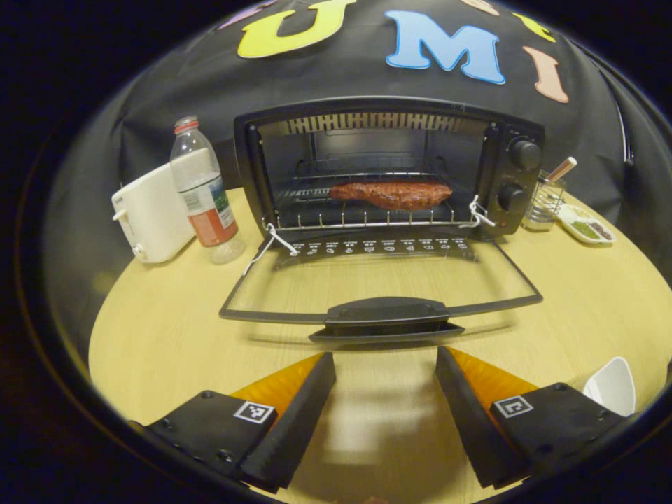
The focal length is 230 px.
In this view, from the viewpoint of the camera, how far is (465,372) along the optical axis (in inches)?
3.68

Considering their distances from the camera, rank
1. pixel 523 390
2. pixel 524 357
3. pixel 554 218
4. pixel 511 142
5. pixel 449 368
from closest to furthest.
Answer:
pixel 523 390 < pixel 449 368 < pixel 524 357 < pixel 511 142 < pixel 554 218

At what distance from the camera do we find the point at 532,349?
0.129m

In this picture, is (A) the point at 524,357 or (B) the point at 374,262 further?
(B) the point at 374,262

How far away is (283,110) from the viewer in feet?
0.582

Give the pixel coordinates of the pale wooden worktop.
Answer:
(160, 335)

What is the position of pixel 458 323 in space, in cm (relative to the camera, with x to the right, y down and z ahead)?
(11.3, 7.8, 17.8)

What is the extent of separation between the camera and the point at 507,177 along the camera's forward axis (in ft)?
0.639

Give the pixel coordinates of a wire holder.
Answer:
(545, 199)

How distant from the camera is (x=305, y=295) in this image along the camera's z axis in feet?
0.781

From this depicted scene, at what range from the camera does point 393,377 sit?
0.484 feet

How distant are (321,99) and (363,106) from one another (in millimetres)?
41

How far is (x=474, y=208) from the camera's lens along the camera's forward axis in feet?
0.778

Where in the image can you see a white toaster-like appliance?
[149, 213]

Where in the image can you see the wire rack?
[362,213]

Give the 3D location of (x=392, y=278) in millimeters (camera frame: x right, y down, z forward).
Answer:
(62, 34, 242)

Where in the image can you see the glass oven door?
(377,279)

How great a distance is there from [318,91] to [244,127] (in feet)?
0.292

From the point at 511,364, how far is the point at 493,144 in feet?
0.860

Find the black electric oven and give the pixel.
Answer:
(388, 168)

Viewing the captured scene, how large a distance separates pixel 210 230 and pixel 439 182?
354 mm

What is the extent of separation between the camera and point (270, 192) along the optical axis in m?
0.267

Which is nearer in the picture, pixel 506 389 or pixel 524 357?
pixel 506 389
